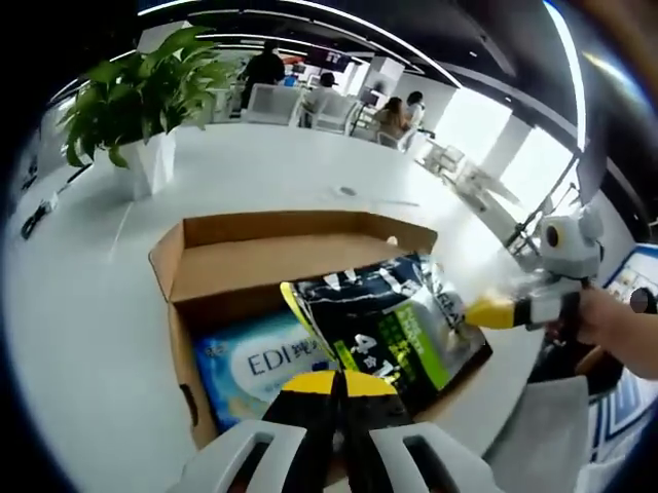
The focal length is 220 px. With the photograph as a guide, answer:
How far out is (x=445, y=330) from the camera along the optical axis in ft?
0.55

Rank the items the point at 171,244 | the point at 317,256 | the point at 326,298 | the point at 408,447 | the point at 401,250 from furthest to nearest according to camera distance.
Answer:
1. the point at 401,250
2. the point at 317,256
3. the point at 171,244
4. the point at 326,298
5. the point at 408,447

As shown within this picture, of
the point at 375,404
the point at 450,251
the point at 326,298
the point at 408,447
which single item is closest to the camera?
the point at 408,447

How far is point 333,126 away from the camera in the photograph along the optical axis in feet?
7.35

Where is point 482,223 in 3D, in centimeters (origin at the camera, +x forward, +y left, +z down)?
(80.2, -63.7, -19.1)

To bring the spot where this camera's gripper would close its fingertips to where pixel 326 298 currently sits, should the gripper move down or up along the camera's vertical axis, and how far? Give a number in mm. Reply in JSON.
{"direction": "up", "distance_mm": 30}

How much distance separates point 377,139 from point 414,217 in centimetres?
266.3

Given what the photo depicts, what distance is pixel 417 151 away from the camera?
3704 mm

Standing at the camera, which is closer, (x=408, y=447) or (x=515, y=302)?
(x=408, y=447)

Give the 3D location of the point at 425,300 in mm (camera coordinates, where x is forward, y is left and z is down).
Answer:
(175, -73, 29)

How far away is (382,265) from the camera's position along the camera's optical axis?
0.18 meters

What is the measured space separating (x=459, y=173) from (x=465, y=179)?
7.65 inches

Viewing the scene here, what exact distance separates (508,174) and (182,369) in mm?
4989

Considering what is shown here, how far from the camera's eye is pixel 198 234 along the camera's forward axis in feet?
0.80

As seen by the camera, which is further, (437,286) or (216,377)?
(437,286)

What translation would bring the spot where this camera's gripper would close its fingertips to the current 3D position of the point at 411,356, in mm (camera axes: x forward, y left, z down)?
(13, -53, 13)

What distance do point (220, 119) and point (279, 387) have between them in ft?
11.48

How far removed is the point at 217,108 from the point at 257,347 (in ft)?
11.38

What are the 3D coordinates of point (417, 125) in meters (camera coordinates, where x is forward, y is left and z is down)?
(2.751, -1.241, -2.225)

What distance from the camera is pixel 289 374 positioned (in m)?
0.17

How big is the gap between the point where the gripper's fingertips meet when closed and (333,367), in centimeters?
7.0

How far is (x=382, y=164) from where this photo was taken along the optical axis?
2.568 ft

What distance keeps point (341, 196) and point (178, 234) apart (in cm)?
36.6

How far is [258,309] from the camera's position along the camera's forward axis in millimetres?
184

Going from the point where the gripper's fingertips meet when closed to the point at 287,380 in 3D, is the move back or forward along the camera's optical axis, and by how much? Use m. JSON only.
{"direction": "forward", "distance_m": 0.038}

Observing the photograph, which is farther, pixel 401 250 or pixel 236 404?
pixel 401 250

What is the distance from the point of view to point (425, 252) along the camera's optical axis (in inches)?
11.23
